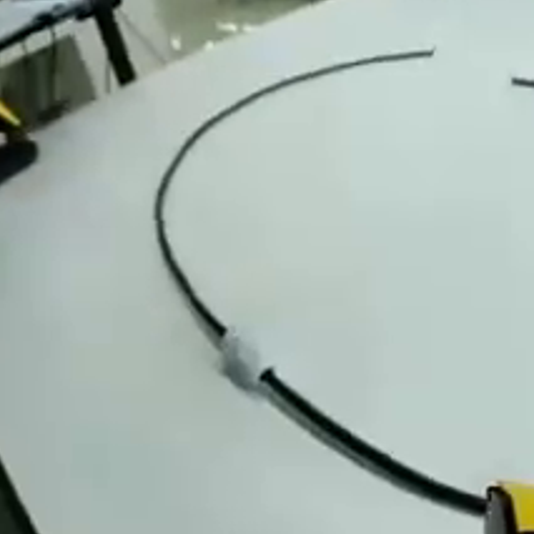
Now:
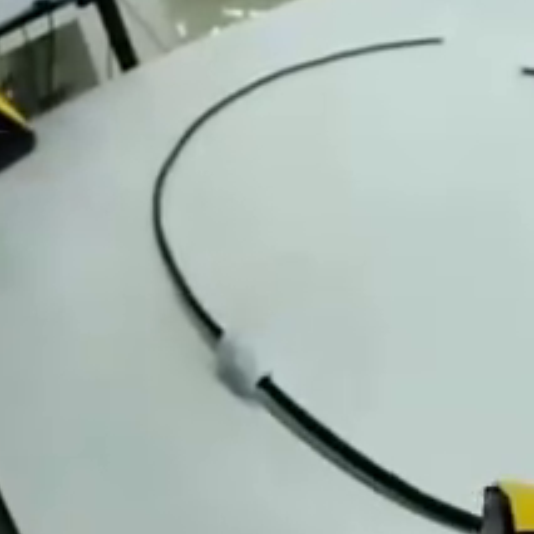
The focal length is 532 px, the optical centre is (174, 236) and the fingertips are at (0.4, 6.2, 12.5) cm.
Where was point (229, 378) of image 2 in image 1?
[233, 372]
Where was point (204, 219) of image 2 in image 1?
[206, 226]
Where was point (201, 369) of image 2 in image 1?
[206, 366]
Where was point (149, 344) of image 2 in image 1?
[153, 345]
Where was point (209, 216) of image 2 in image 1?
[211, 223]
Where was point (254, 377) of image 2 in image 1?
[257, 370]
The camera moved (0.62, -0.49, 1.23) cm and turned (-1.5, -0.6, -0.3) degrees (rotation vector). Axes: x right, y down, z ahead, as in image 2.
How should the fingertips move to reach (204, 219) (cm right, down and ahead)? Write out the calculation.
Match in image 1: (206, 226)
Lens distortion: small
Corrected for the turn = (206, 226) rotated by (1.5, 0.6, 0.3) degrees = (212, 212)
Parallax in x = 212 − 204 = 8 px, too small to triangulate
Estimated depth ≈ 37.9 cm
Right of the camera = (x − centre x) × depth ÷ focal length = (204 − 174) × 37.9 ÷ 532 = 2.1 cm
Down from the camera = (y − centre y) × depth ÷ focal length = (219 − 236) × 37.9 ÷ 532 = -1.2 cm
Offset = (right, down, depth) − fingertips = (2.1, -1.2, 37.9) − (0.4, 6.2, 12.5) = (1.7, -7.4, 25.4) cm
If I closed now, would that point be between the fingertips? no
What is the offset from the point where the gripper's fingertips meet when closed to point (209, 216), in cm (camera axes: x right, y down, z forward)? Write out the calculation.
Match in image 1: (211, 223)
Lens distortion: small
Corrected for the turn = (211, 223) rotated by (1.5, 0.6, 0.3) degrees = (217, 209)
Parallax in x = 217 − 209 = 8 px, too small to triangulate
Estimated depth ≈ 38.0 cm
Right of the camera = (x − centre x) × depth ÷ focal length = (209 − 174) × 38.0 ÷ 532 = 2.5 cm
Down from the camera = (y − centre y) × depth ÷ focal length = (216 − 236) × 38.0 ÷ 532 = -1.4 cm
Offset = (right, down, depth) − fingertips = (2.5, -1.4, 38.0) − (0.4, 6.2, 12.5) = (2.1, -7.6, 25.5) cm
If I closed now, would that point be between the fingertips? no
